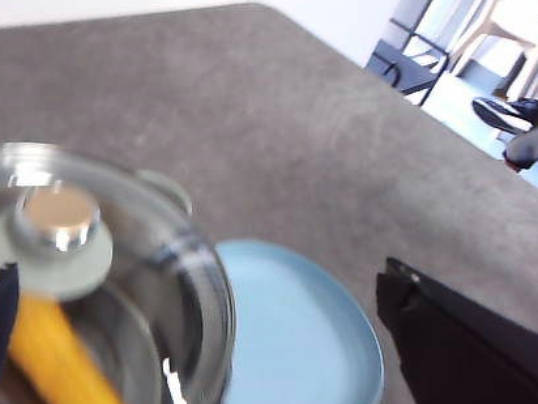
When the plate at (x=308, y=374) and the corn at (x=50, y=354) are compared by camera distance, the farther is the plate.
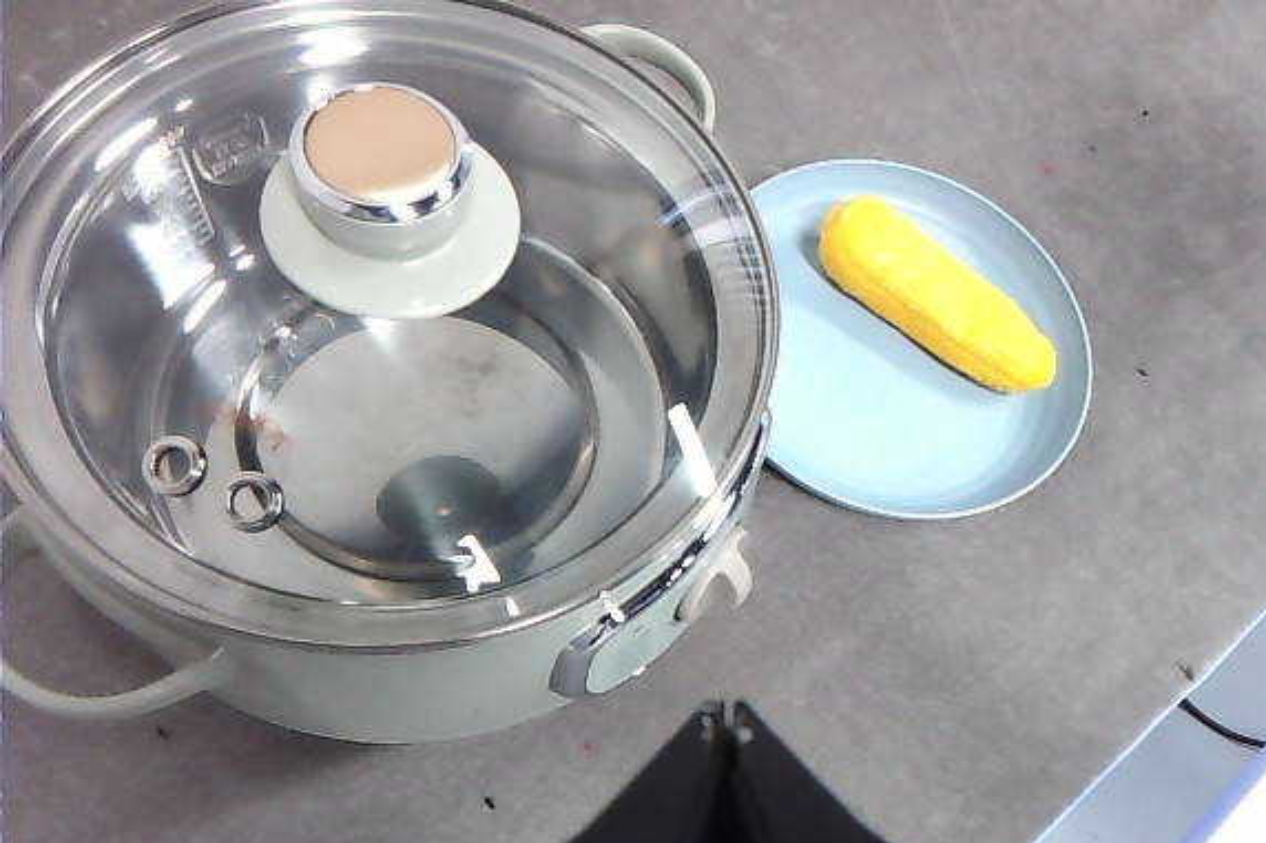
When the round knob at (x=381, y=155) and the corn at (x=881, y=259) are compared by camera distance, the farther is the corn.
